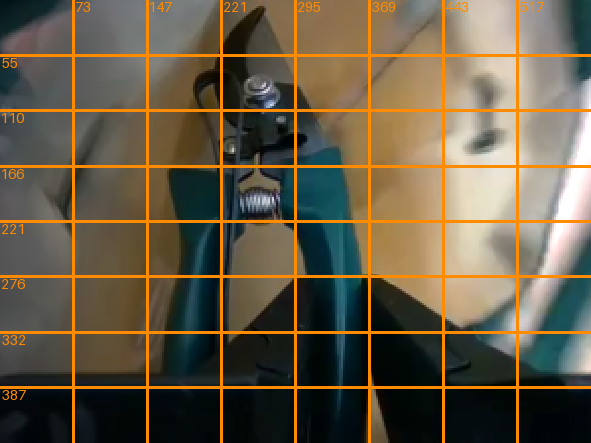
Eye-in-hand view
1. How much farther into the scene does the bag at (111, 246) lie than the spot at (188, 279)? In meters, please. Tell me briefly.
The gap is 0.10 m.
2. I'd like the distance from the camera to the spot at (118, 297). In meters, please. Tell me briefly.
It's roughly 0.19 m from the lens.
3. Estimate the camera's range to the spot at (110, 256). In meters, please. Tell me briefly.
Around 0.20 m.
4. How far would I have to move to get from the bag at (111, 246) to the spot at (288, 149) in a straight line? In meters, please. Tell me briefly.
Just about 0.12 m.
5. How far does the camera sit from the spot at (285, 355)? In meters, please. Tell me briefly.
I'd say 0.06 m.
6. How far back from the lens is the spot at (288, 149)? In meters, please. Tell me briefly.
0.12 m, roughly.
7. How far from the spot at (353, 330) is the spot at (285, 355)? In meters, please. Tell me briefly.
0.03 m or so.
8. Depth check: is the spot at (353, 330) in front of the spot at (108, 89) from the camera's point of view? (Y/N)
Y
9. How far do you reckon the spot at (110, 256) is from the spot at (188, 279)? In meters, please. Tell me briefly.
It's about 0.12 m.
